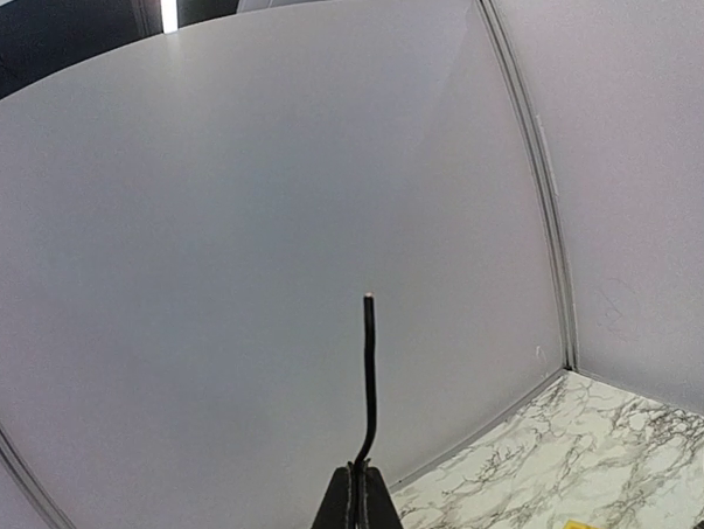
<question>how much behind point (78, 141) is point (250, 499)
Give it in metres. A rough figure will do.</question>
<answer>0.14</answer>
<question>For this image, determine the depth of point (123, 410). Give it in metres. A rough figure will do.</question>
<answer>0.54</answer>
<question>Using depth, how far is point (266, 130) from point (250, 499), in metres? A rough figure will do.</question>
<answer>0.65</answer>
